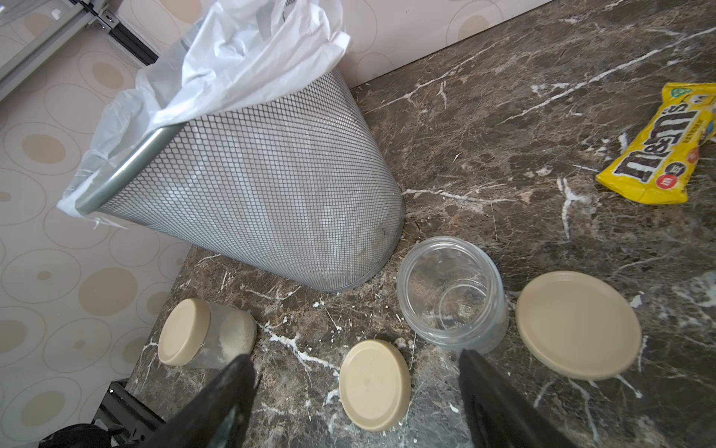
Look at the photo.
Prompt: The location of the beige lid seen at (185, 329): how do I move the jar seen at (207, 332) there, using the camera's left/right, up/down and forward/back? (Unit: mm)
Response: 27 millimetres left, 6 millimetres up and 6 millimetres back

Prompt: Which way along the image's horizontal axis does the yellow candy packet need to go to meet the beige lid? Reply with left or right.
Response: left

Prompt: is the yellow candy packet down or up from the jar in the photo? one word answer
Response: up

